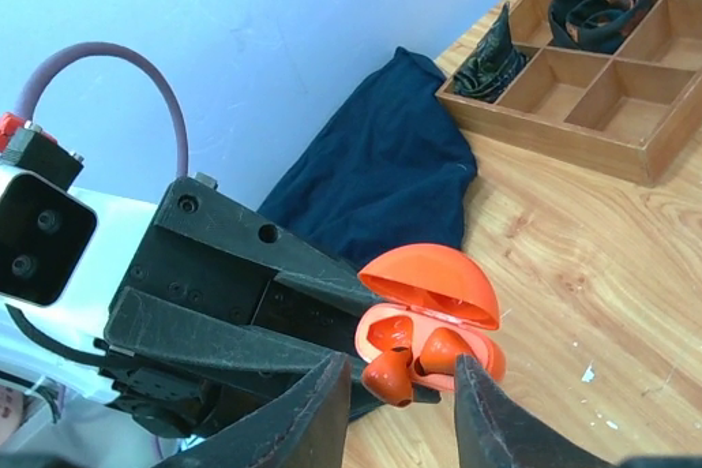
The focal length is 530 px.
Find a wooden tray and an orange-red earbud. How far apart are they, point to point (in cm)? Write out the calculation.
Wooden tray: pixel (616, 115), depth ~ 50.9 cm
Orange-red earbud: pixel (387, 381), depth ~ 15.2 cm
Difference in the image plane ~ 28.1 cm
Depth difference = 50.9 - 15.2 = 35.7 cm
Total distance = sqrt(difference in the image plane**2 + depth difference**2) = sqrt(28.1**2 + 35.7**2) = 45.4 cm
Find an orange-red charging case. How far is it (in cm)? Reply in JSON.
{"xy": [435, 288], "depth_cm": 14.6}
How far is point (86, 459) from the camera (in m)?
0.628
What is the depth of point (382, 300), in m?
0.181
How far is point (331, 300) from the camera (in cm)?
20.2
